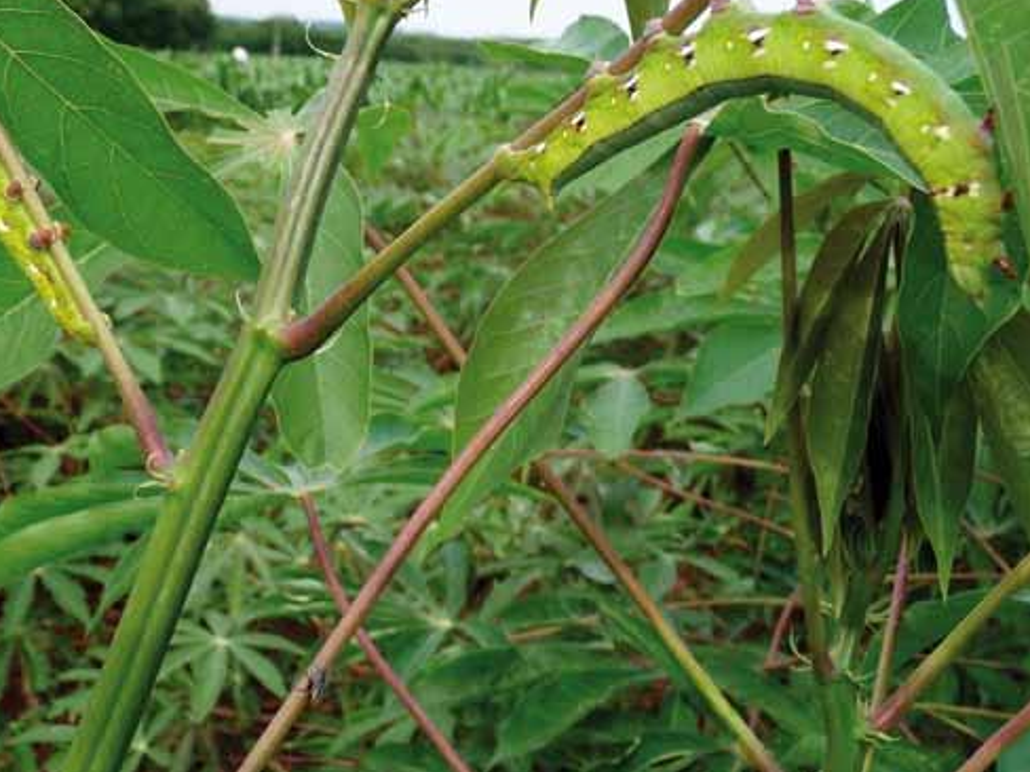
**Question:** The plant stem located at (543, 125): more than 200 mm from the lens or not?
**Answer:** Yes

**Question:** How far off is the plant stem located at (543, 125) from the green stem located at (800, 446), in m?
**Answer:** 0.089

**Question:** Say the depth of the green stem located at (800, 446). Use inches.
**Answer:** 14.3

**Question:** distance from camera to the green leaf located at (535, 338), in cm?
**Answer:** 35.4

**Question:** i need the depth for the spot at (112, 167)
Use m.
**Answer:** 0.326

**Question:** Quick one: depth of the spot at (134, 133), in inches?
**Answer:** 12.6

